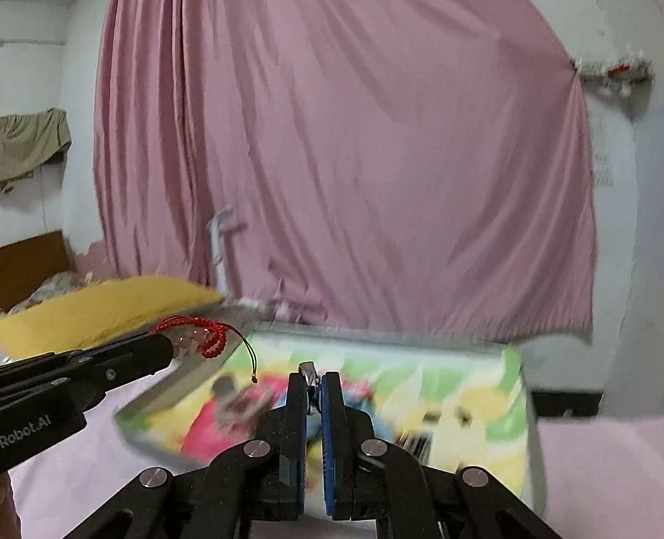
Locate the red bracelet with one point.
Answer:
(203, 334)

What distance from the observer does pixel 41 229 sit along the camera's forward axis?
1.898m

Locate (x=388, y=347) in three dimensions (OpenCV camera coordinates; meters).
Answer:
(0.070, 0.093, 0.390)

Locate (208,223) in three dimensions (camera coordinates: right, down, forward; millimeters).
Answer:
(-562, -221, 1444)

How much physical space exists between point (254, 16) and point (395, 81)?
735 mm

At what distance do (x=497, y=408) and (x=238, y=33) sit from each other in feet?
5.265

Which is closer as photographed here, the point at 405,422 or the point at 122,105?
the point at 405,422

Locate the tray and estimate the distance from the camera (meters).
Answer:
(529, 410), 0.233 meters

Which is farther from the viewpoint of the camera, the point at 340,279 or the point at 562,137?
the point at 340,279

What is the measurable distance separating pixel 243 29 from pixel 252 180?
0.733m

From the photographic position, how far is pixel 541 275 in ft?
3.310

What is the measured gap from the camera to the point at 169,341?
0.145 metres

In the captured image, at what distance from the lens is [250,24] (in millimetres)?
1160

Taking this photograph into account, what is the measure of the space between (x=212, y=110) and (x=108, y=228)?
3.515ft

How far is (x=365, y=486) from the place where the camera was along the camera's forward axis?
6.6cm

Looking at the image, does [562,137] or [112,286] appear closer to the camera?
[112,286]

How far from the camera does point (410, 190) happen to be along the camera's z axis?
1.150m

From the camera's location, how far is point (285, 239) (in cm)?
137.3

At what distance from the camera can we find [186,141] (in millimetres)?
1348
